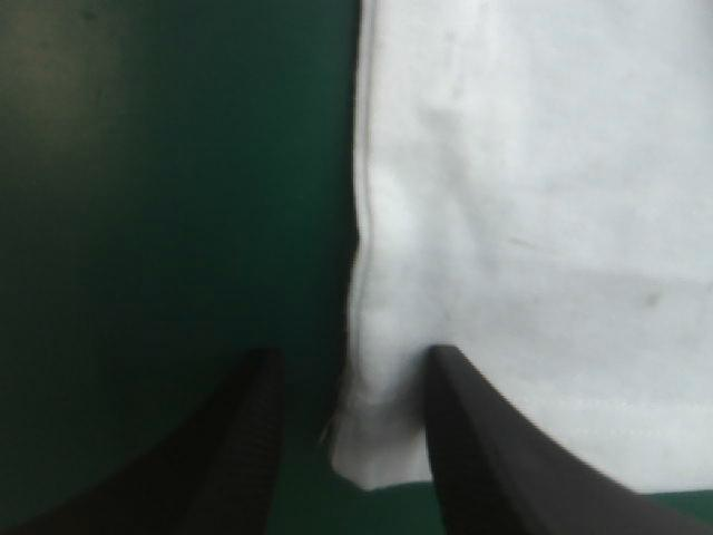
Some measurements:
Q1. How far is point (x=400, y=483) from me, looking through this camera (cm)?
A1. Point (x=400, y=483) sits about 13.8 cm away.

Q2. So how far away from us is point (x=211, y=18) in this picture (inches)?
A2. Looks like 3.5 in.

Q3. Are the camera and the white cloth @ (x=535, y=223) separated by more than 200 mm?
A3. no

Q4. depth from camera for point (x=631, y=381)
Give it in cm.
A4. Roughly 12.9 cm from the viewpoint.

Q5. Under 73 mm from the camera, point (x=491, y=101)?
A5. no

